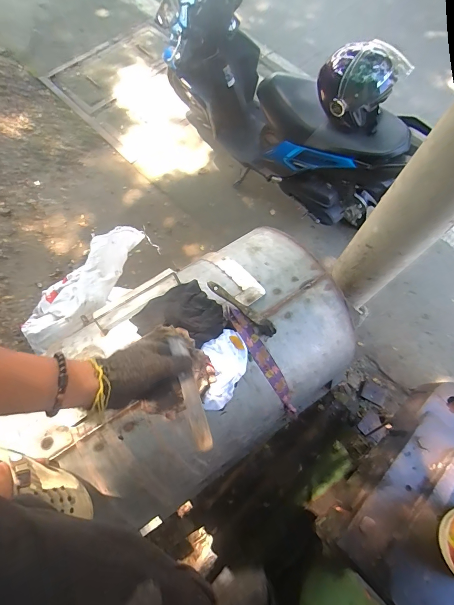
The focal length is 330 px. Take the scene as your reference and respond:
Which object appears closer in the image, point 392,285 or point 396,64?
point 396,64

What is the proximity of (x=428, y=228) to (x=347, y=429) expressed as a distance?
1038 millimetres

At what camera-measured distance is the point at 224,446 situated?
0.731 m

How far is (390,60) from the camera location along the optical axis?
1290mm

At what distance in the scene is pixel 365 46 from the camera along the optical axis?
4.112 feet

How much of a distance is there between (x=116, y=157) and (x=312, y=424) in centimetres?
217.3

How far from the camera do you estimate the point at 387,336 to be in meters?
2.168

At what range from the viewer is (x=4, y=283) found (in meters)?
1.884

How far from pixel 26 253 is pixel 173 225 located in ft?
3.082

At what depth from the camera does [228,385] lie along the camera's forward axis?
2.240 ft

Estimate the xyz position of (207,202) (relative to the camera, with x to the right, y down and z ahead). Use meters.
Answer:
(-0.134, -0.701, 2.321)

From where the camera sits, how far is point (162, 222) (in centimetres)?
233.9

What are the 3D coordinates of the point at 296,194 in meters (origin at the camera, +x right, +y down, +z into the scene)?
(0.421, -0.657, 2.019)

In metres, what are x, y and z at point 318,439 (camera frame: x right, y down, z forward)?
(0.419, 0.625, 1.515)

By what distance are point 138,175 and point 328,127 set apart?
1.466 metres

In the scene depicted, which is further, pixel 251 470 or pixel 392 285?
pixel 392 285

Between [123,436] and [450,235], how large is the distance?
8.209ft

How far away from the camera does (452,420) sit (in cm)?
83.1

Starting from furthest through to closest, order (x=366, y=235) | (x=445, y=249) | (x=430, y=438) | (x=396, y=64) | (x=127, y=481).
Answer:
(x=445, y=249) > (x=396, y=64) > (x=366, y=235) > (x=430, y=438) > (x=127, y=481)

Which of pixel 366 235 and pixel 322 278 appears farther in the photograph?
pixel 366 235

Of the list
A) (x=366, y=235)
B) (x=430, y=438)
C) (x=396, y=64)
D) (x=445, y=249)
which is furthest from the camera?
(x=445, y=249)

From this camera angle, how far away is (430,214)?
2.399 feet

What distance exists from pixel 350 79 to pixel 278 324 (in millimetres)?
1172
